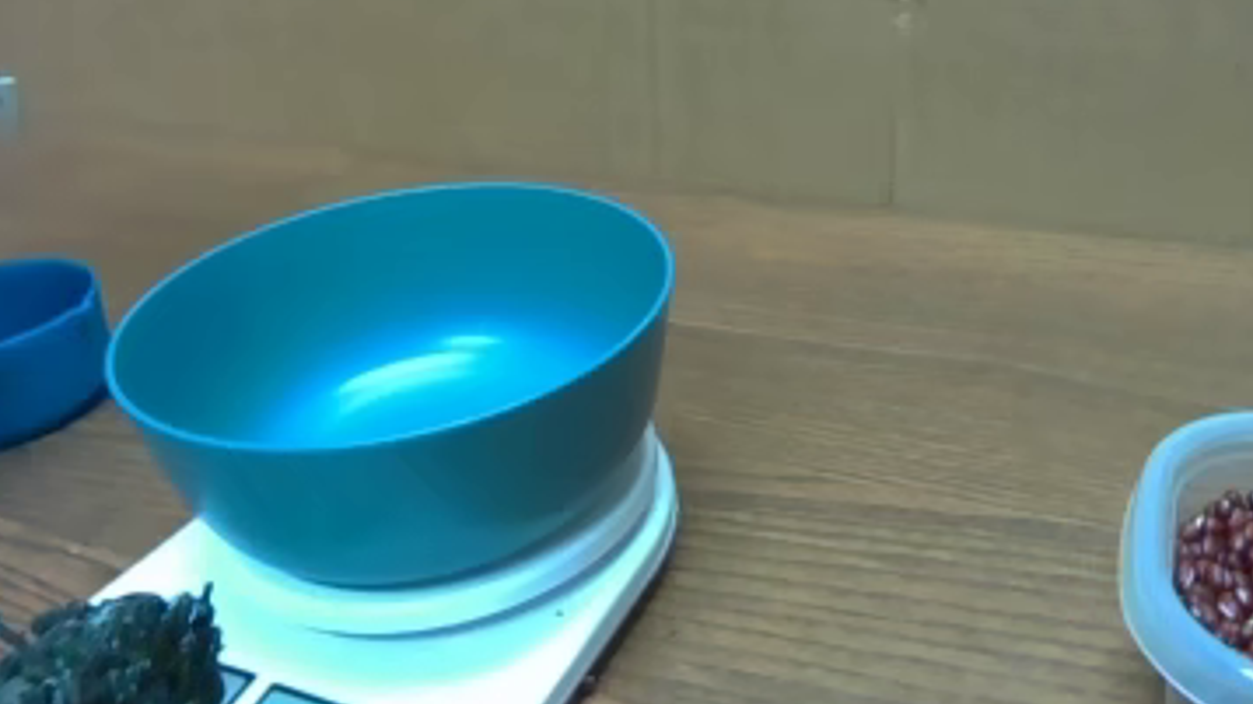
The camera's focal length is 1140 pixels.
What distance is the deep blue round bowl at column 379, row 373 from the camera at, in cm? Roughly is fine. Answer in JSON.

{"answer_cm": 42}

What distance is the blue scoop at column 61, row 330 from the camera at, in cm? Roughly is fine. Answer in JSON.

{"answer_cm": 45}

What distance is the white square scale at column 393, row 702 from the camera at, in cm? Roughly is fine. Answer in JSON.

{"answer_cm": 31}

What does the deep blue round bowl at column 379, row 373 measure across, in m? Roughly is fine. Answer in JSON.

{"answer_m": 0.14}

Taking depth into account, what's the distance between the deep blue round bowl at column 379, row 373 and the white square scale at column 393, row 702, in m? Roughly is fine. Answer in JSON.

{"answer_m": 0.14}

